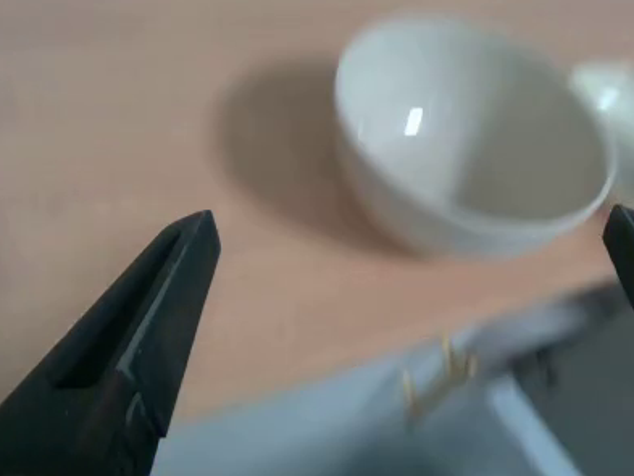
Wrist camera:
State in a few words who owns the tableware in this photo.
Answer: Can't tell from the photo.
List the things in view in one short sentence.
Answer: There is a white bowl, part of another white object, a light brown surface, a blurry gold-coloured object, and two dark gripper fingers.
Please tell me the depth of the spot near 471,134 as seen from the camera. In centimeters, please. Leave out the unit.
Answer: 31.1
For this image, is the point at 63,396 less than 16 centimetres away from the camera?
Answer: Yes
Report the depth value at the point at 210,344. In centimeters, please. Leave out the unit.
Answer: 21.9
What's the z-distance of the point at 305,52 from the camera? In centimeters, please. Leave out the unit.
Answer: 34.9
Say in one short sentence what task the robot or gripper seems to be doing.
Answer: The gripper seems to be moving near a white bowl, perhaps to pick it up.
